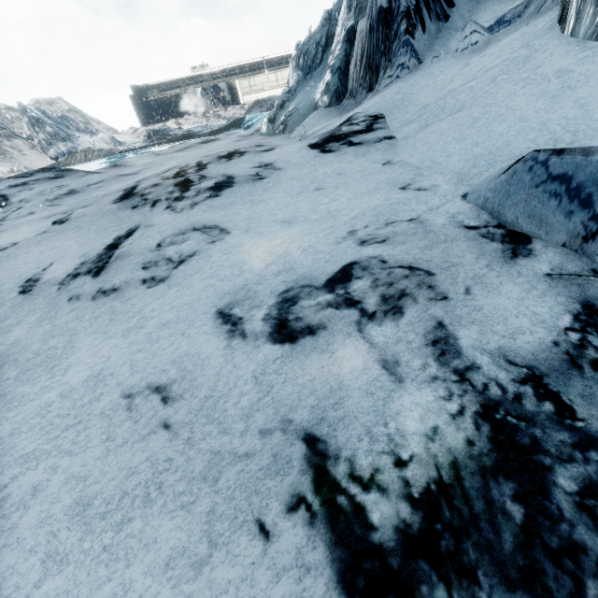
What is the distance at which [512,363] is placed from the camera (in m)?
1.47

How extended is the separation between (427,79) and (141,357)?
26.8 feet

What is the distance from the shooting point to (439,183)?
11.1 feet

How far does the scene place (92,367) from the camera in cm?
207

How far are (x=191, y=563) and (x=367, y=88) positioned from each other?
11037 mm

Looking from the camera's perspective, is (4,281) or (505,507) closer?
(505,507)

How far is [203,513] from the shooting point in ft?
3.99

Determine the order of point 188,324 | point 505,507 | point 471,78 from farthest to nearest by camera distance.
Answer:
1. point 471,78
2. point 188,324
3. point 505,507

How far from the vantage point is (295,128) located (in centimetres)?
1143

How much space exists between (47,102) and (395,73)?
4241 centimetres

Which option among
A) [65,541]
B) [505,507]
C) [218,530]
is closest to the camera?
[505,507]

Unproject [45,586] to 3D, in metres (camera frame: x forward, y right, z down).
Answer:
(1.14, -0.96, 1.09)

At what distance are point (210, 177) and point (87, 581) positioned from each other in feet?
18.2

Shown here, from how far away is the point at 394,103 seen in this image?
22.1 feet

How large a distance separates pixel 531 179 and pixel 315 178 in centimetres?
306

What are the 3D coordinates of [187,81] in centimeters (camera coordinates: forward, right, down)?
(4000, -1494, -2906)

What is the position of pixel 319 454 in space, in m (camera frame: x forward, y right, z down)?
(1.27, 0.09, 0.66)

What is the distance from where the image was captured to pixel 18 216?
7387 millimetres

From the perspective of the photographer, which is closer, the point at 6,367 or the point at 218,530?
the point at 218,530

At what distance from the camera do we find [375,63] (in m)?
8.55

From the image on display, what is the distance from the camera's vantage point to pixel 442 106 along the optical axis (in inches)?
208

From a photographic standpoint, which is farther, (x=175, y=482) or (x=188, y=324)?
(x=188, y=324)

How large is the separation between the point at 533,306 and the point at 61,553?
258cm
